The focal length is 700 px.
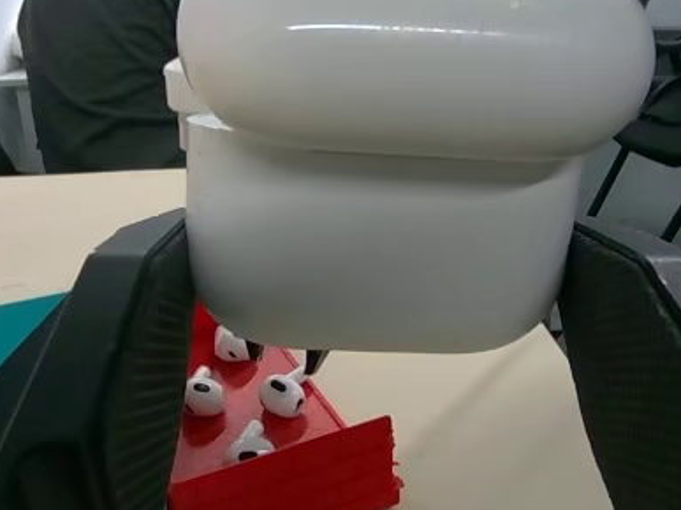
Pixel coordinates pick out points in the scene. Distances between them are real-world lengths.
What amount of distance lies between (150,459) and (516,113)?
54 mm

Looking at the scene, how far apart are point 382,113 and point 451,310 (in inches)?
1.09

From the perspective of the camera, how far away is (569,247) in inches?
3.62

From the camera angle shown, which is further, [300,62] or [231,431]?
[231,431]

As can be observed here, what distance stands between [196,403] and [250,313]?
21.1cm

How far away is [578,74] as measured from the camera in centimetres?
7.3

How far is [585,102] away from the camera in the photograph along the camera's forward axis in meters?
0.074

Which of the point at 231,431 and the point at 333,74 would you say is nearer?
the point at 333,74

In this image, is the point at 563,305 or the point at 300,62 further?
the point at 563,305

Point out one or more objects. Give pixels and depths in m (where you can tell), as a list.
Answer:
- case (416, 171): 0.081 m
- seated person (125, 32)

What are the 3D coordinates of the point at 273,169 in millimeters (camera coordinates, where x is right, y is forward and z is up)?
(-8, 81, 10)

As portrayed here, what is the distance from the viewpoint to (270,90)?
73mm

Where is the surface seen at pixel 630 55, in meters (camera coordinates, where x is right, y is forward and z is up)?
(0.032, 0.075, 0.022)

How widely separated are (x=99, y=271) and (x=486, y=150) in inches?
1.79

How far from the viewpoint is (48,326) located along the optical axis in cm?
7.0

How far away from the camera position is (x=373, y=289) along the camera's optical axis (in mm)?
86

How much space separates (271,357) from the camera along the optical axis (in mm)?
336

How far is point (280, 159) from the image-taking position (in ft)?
0.263
